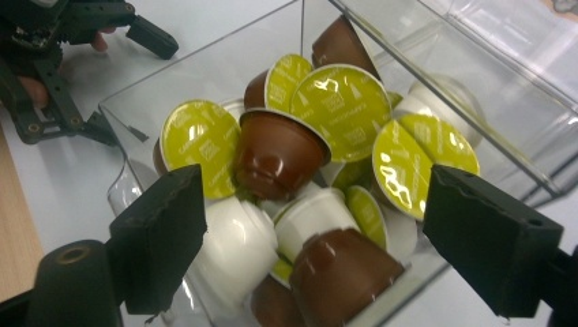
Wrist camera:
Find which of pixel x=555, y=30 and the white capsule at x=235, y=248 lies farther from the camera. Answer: pixel x=555, y=30
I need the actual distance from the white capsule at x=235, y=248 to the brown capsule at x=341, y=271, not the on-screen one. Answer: ~4.5 cm
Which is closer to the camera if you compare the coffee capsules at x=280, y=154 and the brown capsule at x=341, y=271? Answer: the brown capsule
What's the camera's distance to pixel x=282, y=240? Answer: ~15.7 cm
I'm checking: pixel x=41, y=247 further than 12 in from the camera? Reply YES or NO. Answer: NO
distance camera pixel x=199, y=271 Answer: ~11.9 cm
